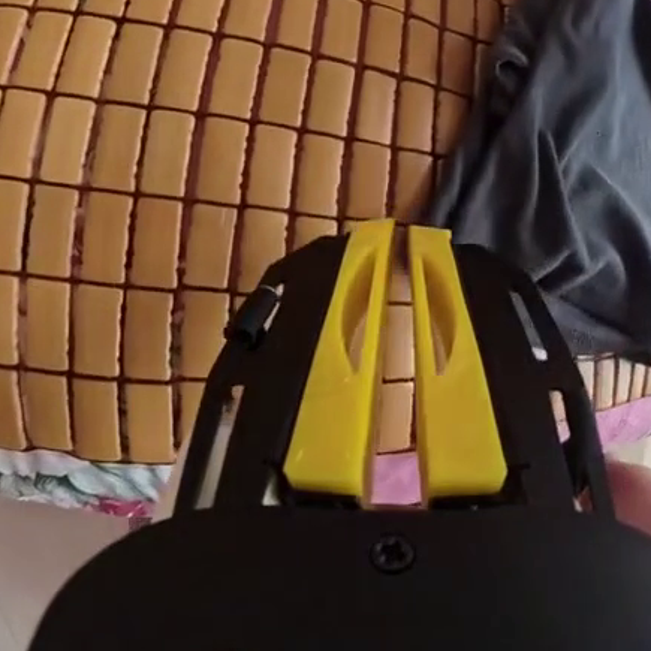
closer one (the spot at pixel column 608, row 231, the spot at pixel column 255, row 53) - The spot at pixel column 255, row 53.
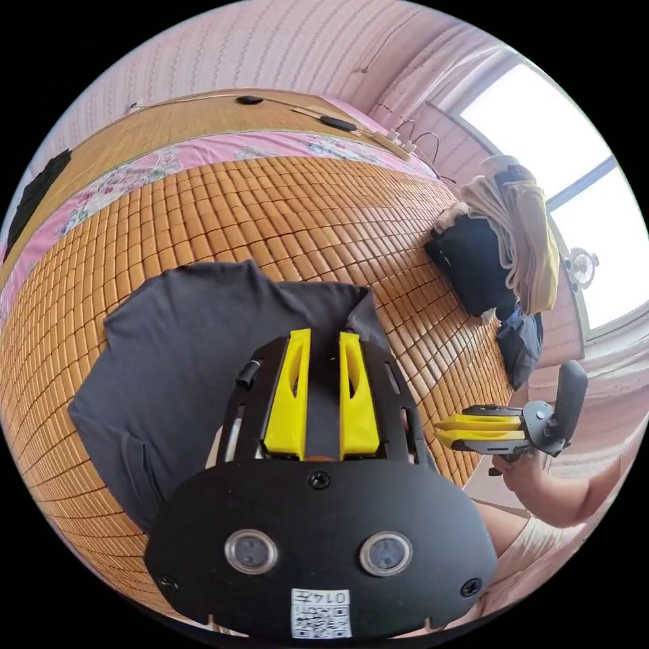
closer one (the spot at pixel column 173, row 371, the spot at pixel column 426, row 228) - The spot at pixel column 173, row 371.
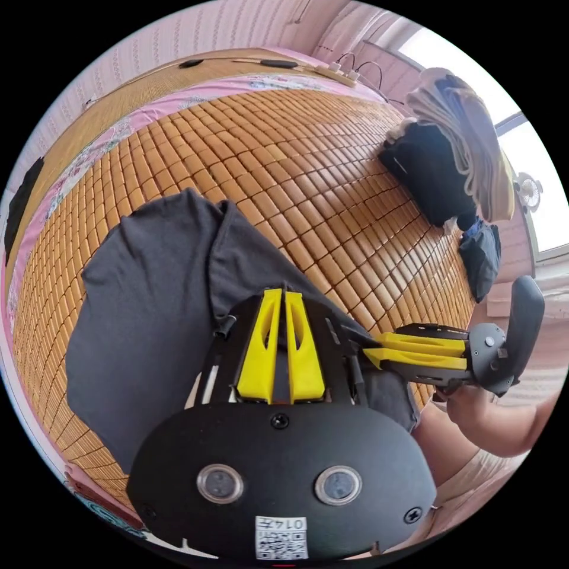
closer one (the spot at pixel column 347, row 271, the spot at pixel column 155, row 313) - The spot at pixel column 155, row 313.
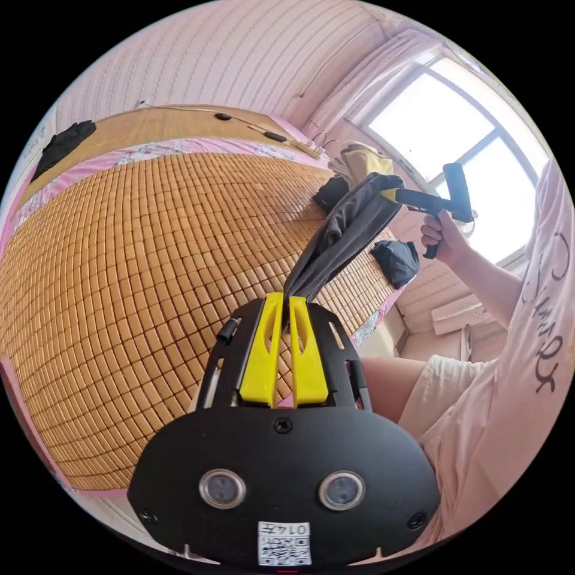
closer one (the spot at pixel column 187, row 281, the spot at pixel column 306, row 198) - The spot at pixel column 187, row 281.
